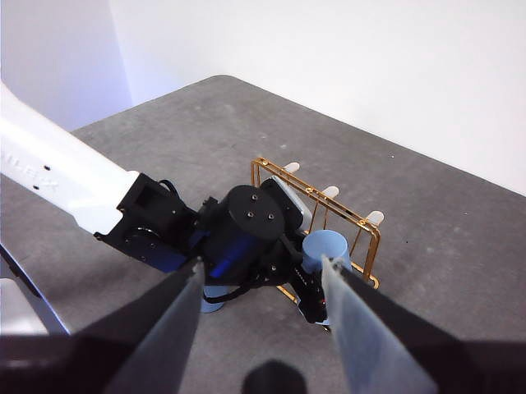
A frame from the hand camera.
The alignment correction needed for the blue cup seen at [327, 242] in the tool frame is 0.060 m to the right and 0.109 m down.
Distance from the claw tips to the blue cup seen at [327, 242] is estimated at 0.252 m.
